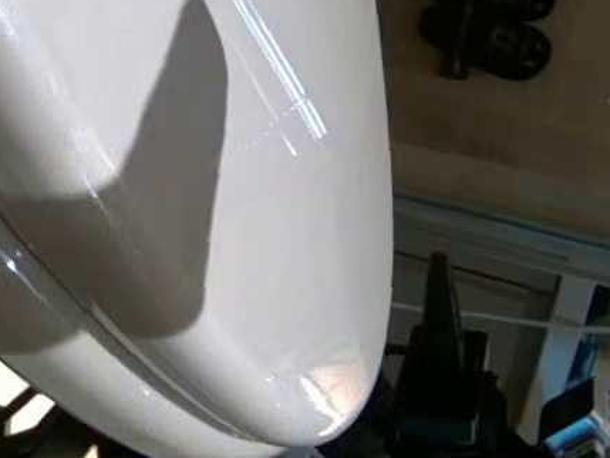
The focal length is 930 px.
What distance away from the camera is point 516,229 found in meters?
1.179

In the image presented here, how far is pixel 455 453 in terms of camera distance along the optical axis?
0.599 meters

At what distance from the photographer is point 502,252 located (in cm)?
119.3

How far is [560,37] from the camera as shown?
1.525 meters

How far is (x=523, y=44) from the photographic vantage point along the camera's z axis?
1.543m

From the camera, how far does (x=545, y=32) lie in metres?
1.535

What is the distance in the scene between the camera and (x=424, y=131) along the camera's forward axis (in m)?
1.634

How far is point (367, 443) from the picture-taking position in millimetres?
613

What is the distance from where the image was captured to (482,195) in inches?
47.38
